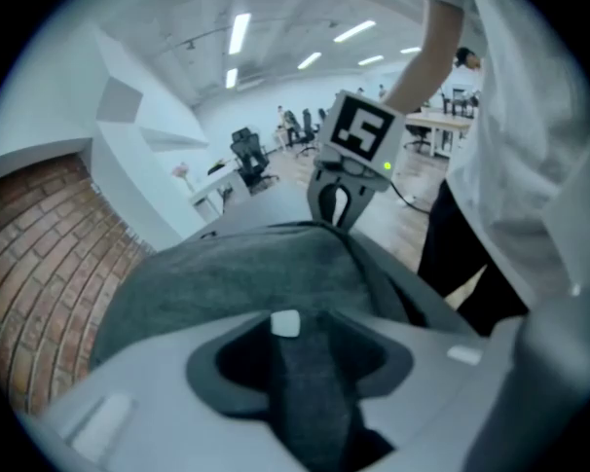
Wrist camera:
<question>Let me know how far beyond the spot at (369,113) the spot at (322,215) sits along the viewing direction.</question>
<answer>10.6 cm</answer>
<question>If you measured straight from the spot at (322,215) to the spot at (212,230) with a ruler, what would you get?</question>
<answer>40.2 cm</answer>
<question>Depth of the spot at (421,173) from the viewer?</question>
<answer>150.9 cm</answer>
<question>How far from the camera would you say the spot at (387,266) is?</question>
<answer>18.5 cm</answer>
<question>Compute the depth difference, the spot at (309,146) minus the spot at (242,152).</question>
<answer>157.9 cm</answer>
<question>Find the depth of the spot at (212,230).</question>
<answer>45.7 cm</answer>
